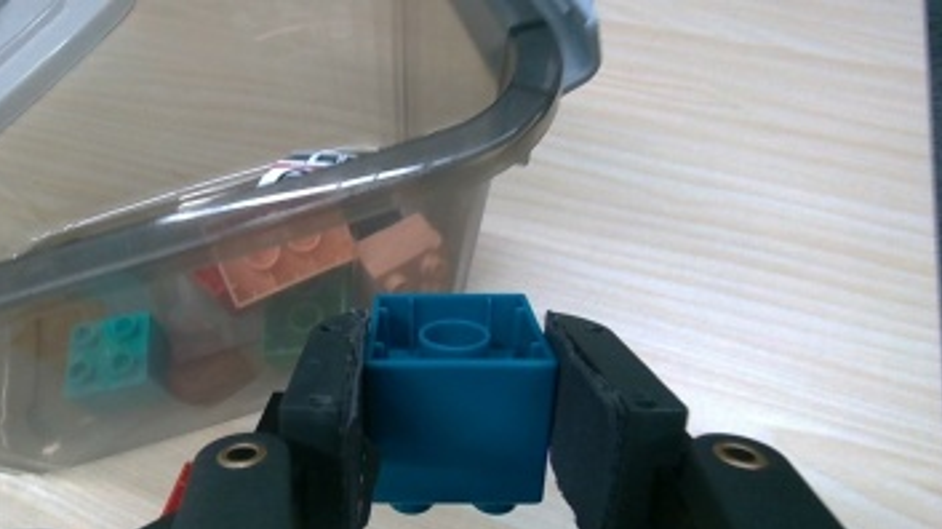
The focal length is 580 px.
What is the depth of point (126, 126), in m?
0.32
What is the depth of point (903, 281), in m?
0.24
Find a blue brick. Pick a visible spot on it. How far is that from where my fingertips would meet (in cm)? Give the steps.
Where the fingertips would meet: at (450, 354), depth ≈ 11.2 cm
Blue brick: at (457, 380), depth ≈ 8.9 cm
Ahead = object depth - fingertip depth = 8.9 - 11.2 = -2.3 cm
Right of the fingertips ≈ -0.1 cm
Down from the fingertips ≈ 0.3 cm
Total distance = sqrt(ahead^2 + right^2 + down^2) = sqrt((-2.3)^2 + (-0.1)^2 + 0.3^2) = 2.3 cm
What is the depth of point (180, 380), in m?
0.18
